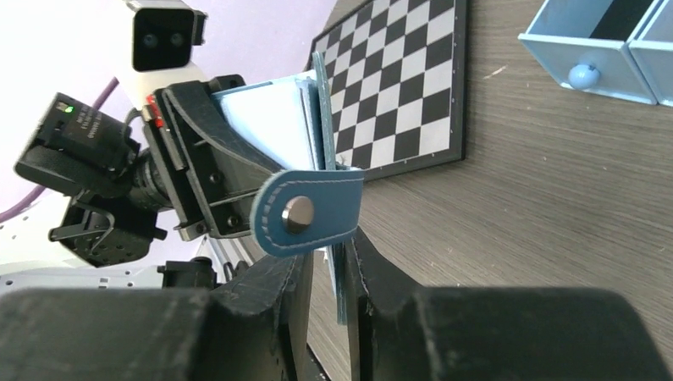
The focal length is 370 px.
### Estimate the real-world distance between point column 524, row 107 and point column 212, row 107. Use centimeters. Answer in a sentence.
The straight-line distance between point column 524, row 107 and point column 212, row 107 is 27.2 cm.

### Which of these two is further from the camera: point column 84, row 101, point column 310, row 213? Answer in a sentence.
Of point column 84, row 101 and point column 310, row 213, the more remote from the camera is point column 84, row 101.

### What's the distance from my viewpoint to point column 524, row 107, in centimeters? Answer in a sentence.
From the viewpoint of this photo, point column 524, row 107 is 33.3 cm away.

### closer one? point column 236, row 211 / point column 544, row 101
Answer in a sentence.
Comparing how far point column 236, row 211 and point column 544, row 101 are from the camera, the nearer is point column 236, row 211.

